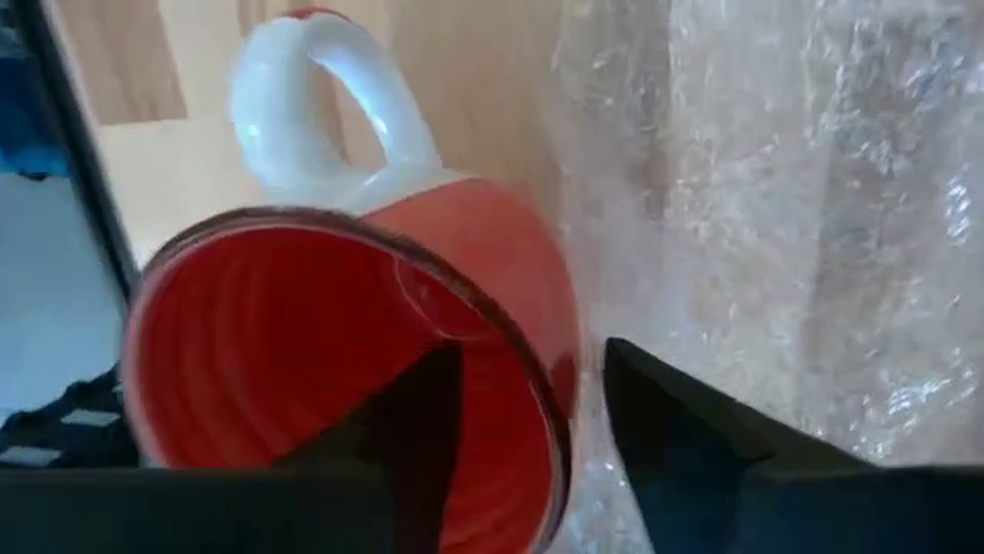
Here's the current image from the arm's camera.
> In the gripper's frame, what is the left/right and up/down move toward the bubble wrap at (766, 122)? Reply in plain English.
Translate 0.071 m to the right and 0.048 m up.
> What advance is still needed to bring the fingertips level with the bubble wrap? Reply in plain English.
It's 0.058 m.
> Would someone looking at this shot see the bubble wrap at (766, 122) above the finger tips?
Yes.
